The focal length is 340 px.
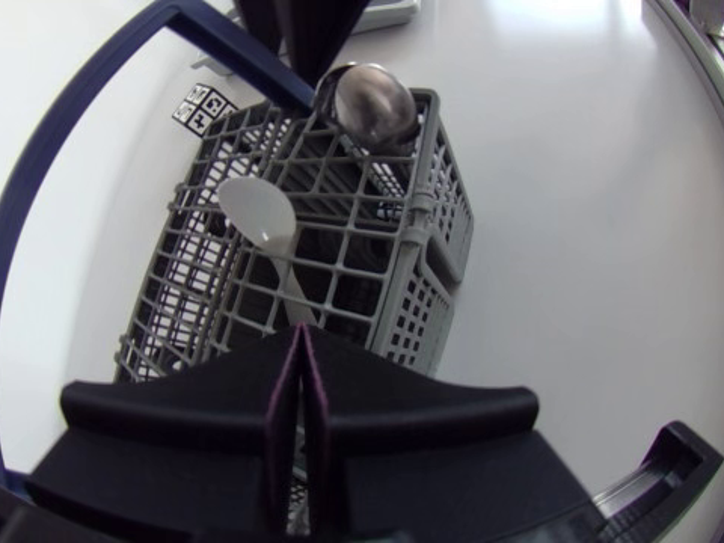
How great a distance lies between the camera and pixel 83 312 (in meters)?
0.449

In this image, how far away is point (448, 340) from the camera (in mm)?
210

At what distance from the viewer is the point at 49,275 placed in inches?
16.70

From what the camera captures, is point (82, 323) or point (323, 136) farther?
point (82, 323)

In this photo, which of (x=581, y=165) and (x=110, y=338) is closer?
(x=581, y=165)

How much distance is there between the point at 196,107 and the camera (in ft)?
1.104

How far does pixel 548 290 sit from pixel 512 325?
3.2 centimetres

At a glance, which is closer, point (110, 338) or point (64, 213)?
point (110, 338)

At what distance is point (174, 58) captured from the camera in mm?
619

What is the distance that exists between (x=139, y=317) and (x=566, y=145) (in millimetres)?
300

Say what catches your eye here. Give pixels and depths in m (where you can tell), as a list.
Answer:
- metal spoon [374, 104]
- white plastic spoon [258, 214]: 0.131 m
- basket [438, 227]

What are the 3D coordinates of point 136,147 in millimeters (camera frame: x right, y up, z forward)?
(-447, 250, 545)

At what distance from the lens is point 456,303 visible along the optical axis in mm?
216

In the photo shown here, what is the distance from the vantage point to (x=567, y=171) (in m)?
0.203

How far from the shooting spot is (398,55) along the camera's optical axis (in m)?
0.301

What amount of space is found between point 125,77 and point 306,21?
689mm

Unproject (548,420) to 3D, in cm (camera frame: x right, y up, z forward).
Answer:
(11.4, -8.8, 16.9)

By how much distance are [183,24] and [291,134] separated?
2.78 inches
